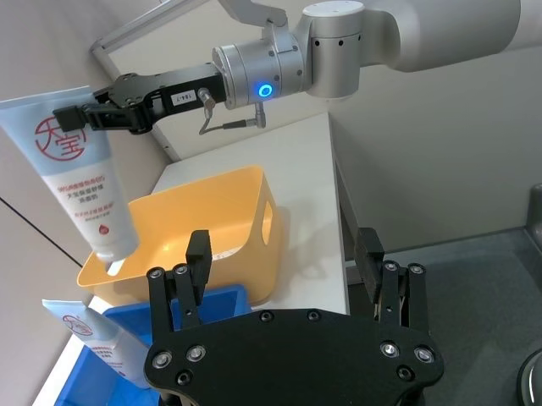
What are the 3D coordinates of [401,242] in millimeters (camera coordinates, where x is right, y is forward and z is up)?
(502, 1270, -147)

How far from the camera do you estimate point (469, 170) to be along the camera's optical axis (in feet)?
3.41

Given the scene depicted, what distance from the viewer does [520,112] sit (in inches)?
35.62

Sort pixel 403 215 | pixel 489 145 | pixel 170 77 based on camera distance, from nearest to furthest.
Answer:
1. pixel 170 77
2. pixel 489 145
3. pixel 403 215

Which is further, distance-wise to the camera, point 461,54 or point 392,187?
point 392,187

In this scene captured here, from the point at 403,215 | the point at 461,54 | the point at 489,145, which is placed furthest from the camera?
the point at 403,215

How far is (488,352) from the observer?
1013 millimetres

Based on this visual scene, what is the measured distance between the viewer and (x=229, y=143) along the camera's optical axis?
3.372 ft

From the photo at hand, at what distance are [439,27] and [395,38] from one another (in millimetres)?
41

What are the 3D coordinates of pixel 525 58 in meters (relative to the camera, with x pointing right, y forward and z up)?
(0.628, 0.813, 0.358)

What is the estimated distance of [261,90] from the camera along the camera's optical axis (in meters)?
0.30

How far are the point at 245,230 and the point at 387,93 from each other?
556mm

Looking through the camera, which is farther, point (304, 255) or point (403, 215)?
point (403, 215)

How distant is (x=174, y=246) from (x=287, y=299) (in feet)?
0.89

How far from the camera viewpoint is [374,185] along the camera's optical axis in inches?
43.07

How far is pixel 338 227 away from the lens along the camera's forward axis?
595 millimetres

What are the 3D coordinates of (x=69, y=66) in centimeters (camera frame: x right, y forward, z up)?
(-46.8, 76.9, 32.1)

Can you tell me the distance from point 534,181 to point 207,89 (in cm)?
118.3

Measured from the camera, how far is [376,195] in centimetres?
112.1

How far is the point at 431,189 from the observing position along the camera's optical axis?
1.09 metres

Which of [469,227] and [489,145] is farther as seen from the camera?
[469,227]

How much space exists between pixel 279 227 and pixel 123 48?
627 mm

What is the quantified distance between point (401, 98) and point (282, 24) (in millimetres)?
707
